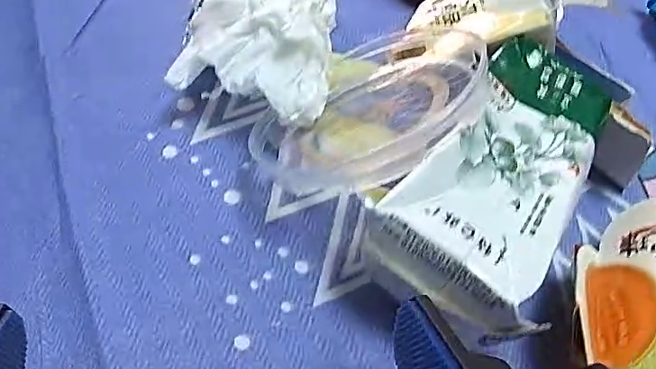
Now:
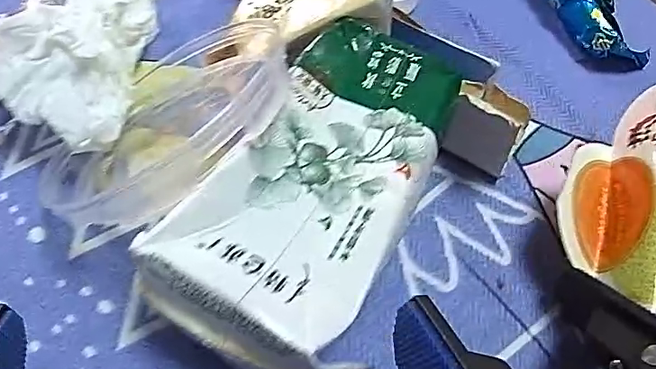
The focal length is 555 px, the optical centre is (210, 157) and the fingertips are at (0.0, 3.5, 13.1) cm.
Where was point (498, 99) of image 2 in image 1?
[633, 121]
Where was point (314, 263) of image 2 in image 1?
[509, 236]
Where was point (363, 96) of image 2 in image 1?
[538, 103]
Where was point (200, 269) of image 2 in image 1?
[430, 230]
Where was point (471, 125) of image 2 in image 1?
[614, 140]
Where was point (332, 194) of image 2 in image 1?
[519, 182]
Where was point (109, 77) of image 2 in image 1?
[314, 60]
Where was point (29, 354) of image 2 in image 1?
[225, 309]
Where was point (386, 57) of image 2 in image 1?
[554, 73]
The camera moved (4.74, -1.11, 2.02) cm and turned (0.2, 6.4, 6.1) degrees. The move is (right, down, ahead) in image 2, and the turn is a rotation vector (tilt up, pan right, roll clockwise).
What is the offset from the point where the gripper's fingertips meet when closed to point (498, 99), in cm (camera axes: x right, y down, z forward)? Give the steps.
Same point in image 1: (633, 121)
Lens distortion: too large to triangulate
Estimated depth ≈ 16.4 cm
Right of the camera ≈ 9.5 cm
Down from the camera ≈ -1.9 cm
From the fingertips = (right, down, depth) - fingertips = (9.5, -1.9, 16.4) - (0.0, 3.5, 13.1) = (9.5, -5.4, 3.3) cm
If I closed now, would that point be between the fingertips? no
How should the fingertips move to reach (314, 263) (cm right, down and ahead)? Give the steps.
Same point in image 1: (509, 236)
Lens distortion: too large to triangulate
Estimated depth ≈ 13.2 cm
Right of the camera = (x - centre x) × depth / focal length = (314 - 210) × 13.2 / 555 = 2.5 cm
Down from the camera = (y - centre y) × depth / focal length = (263 - 157) × 13.2 / 555 = 2.5 cm
From the fingertips = (right, down, depth) - fingertips = (2.5, 2.5, 13.2) - (0.0, 3.5, 13.1) = (2.5, -1.0, 0.1) cm
If I closed now, would that point be between the fingertips? maybe
